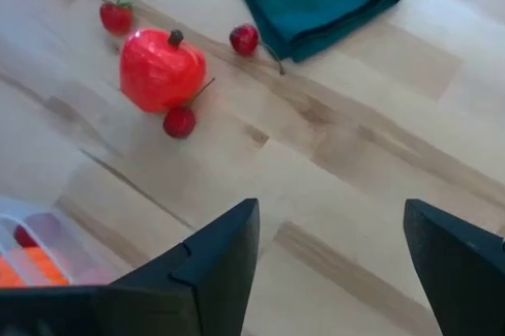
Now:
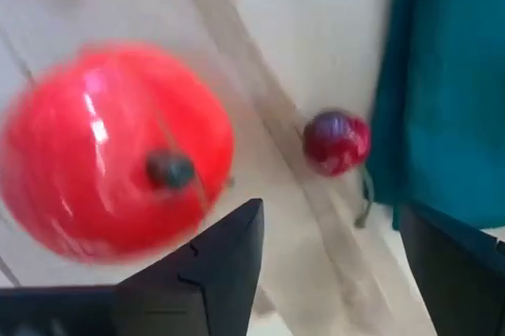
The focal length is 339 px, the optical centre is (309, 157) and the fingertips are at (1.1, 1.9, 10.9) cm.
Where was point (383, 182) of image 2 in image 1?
[276, 44]
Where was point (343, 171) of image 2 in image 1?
[254, 49]
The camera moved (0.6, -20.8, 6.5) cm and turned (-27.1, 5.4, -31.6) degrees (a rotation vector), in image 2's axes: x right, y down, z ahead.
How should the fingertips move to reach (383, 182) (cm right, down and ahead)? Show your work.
In image 1: (276, 44)
Lens distortion: small
With the camera's turn undone = (276, 44) rotated by (27.1, -5.4, 31.6) degrees = (370, -191)
Disparity in y = -191 − 182 = -373 px
Pixels from centre = -191 − 157 = -348 px
Depth = (focal length × move down − pixels from centre × move ahead) ÷ disparity = (339 × (-20.8) − (-348) × 6.5) ÷ (-373) = (-7051.2 − (-2262)) ÷ (-373) = -4789.2 ÷ (-373) = 12.8 cm
Right of the camera = (x − centre x) × depth ÷ focal length = (383 − 309) × 12.8 ÷ 339 = 2.8 cm
Down from the camera = (y − centre y) × depth ÷ focal length = (182 − 157) × 12.8 ÷ 339 = 0.9 cm
From the fingertips = (right, down, depth) − fingertips = (2.8, 0.9, 12.8) − (1.1, 1.9, 10.9) = (1.7, -1.0, 1.9) cm
Between the fingers? no
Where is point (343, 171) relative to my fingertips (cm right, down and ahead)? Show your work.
In image 1: (254, 49)
Lens distortion: small
With the camera's turn undone = (254, 49) rotated by (27.1, -5.4, 31.6) degrees = (341, -204)
Disparity in y = -204 − 171 = -375 px
Pixels from centre = -204 − 157 = -361 px
Depth = (focal length × move down − pixels from centre × move ahead) ÷ disparity = (339 × (-20.8) − (-361) × 6.5) ÷ (-375) = (-7051.2 − (-2346.5)) ÷ (-375) = -4704.7 ÷ (-375) = 12.5 cm
Right of the camera = (x − centre x) × depth ÷ focal length = (343 − 309) × 12.5 ÷ 339 = 1.3 cm
Down from the camera = (y − centre y) × depth ÷ focal length = (171 − 157) × 12.5 ÷ 339 = 0.5 cm
From the fingertips = (right, down, depth) − fingertips = (1.3, 0.5, 12.5) − (1.1, 1.9, 10.9) = (0.2, -1.4, 1.6) cm
Between the fingers? no
